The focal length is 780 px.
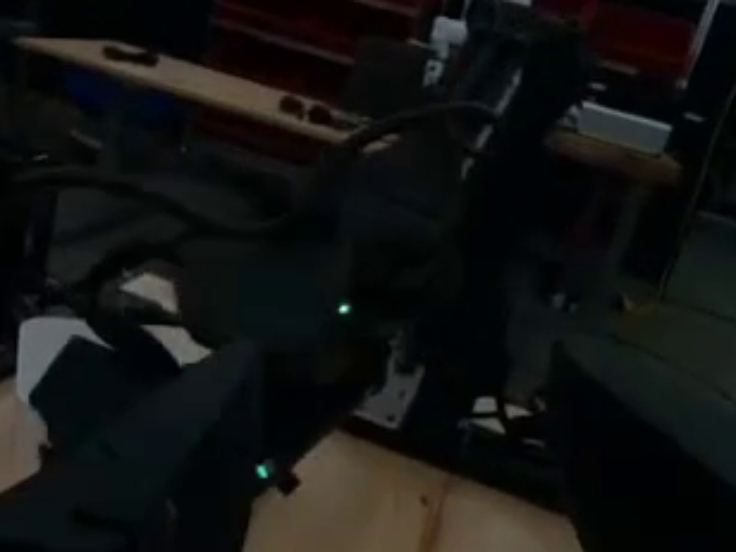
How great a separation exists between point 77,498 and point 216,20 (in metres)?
3.858

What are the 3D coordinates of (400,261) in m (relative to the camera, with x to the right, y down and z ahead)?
(0.015, -0.007, 0.364)

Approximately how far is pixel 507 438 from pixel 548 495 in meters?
0.069

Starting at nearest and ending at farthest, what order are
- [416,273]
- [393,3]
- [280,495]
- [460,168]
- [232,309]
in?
1. [232,309]
2. [416,273]
3. [460,168]
4. [280,495]
5. [393,3]

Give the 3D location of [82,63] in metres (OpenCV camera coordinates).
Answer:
(-1.069, -0.796, 2.821)

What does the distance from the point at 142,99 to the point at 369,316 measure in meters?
3.309

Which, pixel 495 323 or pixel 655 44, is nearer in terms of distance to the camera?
pixel 495 323

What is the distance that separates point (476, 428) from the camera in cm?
76.3

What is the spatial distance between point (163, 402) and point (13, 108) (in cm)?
378.4

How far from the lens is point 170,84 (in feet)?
9.137

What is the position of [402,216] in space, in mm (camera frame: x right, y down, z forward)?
(17, -30, 380)

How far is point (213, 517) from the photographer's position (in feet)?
0.263

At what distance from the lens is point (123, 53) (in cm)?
303.4

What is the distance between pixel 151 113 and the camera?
3487 mm

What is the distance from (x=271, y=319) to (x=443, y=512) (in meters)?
0.434

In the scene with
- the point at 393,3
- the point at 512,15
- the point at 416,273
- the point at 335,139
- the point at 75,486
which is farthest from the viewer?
the point at 393,3

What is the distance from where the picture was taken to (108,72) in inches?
110.48

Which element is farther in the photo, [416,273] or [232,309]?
[416,273]

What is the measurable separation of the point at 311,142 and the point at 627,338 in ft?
6.229

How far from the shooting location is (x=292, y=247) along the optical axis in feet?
0.992

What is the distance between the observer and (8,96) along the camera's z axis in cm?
345.4

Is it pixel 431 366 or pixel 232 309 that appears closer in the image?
pixel 232 309

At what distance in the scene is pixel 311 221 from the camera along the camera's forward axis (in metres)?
0.308
